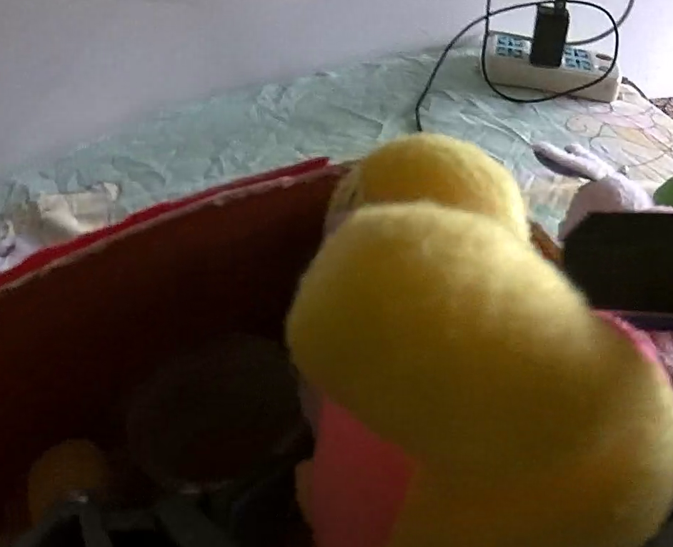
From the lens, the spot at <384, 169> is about 13.6 centimetres away.
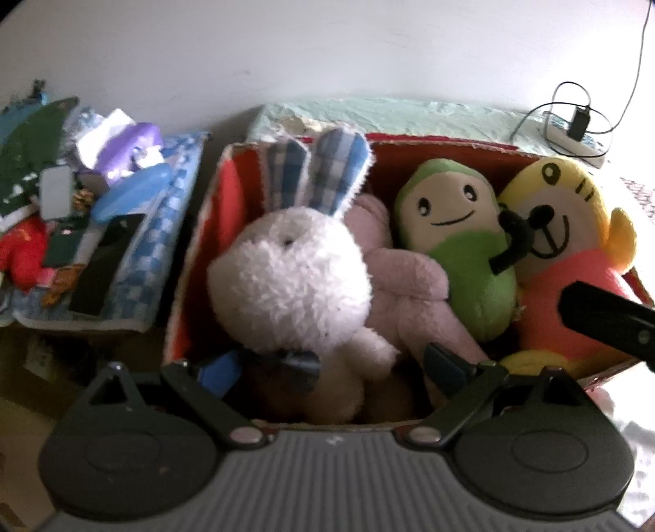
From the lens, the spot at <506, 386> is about 8.1 centimetres away.
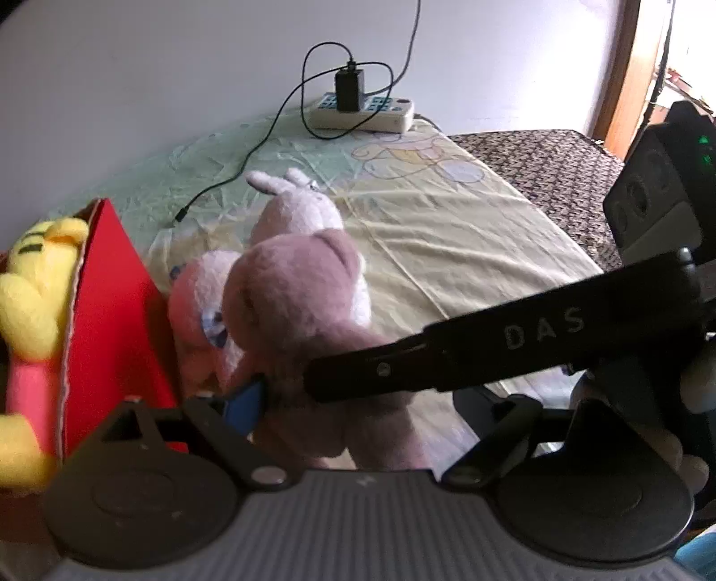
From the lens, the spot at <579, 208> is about 57.9 centimetres away.
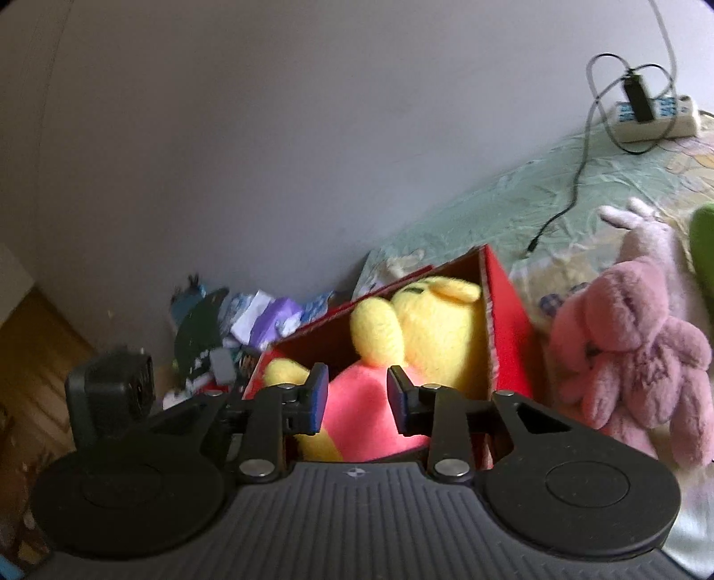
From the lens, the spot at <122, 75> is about 56.5 centimetres away.
